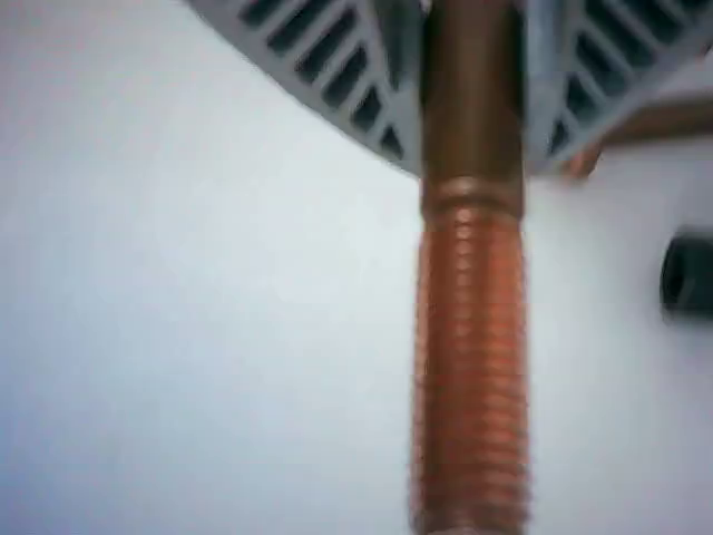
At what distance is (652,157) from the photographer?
20.4 cm

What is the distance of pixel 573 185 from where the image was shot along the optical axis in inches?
8.32

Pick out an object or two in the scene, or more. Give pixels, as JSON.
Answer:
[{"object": "copper bolt", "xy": [468, 369]}]
